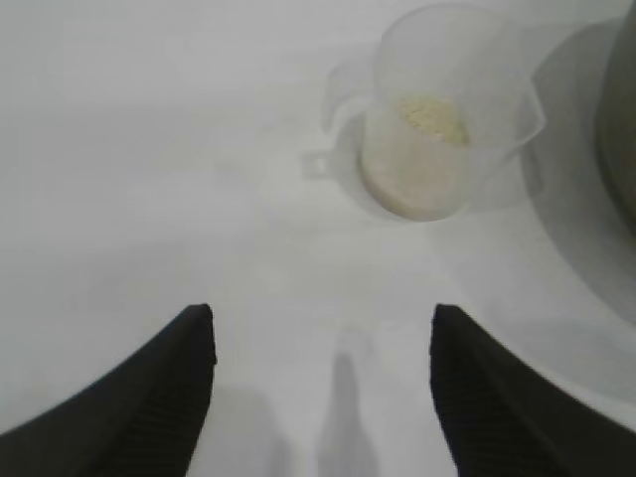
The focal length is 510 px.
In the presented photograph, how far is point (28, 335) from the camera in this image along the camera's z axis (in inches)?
8.44

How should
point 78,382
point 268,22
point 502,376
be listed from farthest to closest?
point 268,22 > point 78,382 > point 502,376

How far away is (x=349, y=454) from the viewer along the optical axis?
8.08 inches

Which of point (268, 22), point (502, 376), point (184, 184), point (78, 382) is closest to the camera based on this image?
point (502, 376)

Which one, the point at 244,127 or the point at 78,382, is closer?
the point at 78,382

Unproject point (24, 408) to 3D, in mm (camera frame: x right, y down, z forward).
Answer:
(-117, 72, 203)

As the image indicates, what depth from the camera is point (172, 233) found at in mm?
239

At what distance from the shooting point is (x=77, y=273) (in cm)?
22.7

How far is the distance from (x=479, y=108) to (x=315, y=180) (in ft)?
0.291

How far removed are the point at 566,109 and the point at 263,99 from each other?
168 millimetres

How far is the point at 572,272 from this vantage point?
0.248 metres

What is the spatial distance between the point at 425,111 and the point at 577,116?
0.313ft

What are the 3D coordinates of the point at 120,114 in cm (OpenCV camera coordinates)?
(-10.4, -5.6, 26.3)

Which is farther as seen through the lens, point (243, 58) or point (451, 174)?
point (243, 58)

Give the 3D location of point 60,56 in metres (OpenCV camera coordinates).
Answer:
(-0.140, -0.090, 0.274)

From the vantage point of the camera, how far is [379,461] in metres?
0.205

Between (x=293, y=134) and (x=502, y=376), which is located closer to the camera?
(x=502, y=376)

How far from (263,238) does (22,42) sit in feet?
0.563

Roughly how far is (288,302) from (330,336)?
24mm

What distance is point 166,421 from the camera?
90 mm

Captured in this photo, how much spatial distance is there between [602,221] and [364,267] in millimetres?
126

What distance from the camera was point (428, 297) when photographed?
0.236 metres

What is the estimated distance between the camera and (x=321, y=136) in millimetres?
268
